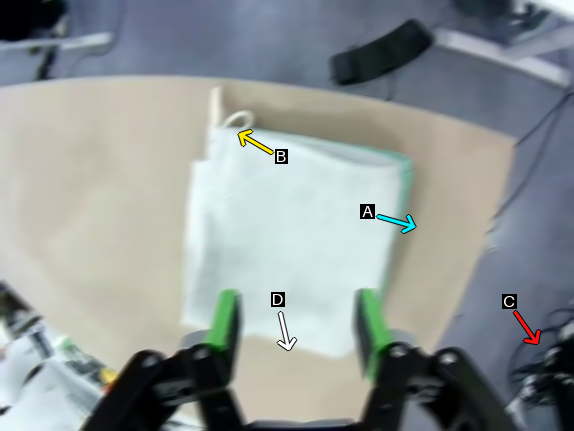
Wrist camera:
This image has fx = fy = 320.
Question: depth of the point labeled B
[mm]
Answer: Depth: 256 millimeters.

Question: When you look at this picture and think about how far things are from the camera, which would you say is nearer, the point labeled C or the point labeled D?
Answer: Closer: the point labeled D

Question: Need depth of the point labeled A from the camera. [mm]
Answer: I'd say 272 millimeters.

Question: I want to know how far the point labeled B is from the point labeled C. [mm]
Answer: It comes to 1617 millimeters.

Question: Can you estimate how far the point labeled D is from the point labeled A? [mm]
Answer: My estimate is 214 millimeters.

